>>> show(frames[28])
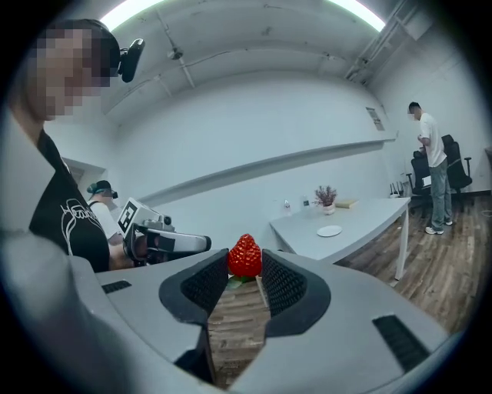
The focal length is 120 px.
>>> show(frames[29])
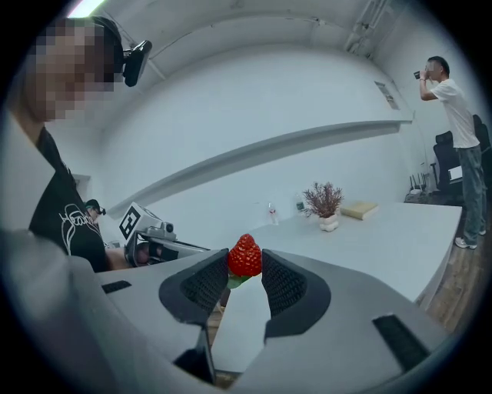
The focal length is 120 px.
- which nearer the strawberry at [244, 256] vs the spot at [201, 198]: The strawberry at [244, 256].
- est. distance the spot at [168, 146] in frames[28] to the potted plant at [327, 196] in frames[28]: 1.90m.
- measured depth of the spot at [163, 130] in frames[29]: 1.00m.
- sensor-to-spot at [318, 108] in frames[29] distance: 0.85m.
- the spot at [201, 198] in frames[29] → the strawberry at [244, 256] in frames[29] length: 1.11m.
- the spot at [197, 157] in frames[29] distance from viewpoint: 0.96m.
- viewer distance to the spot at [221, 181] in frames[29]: 1.10m.
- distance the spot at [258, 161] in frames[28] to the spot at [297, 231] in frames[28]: 0.86m.
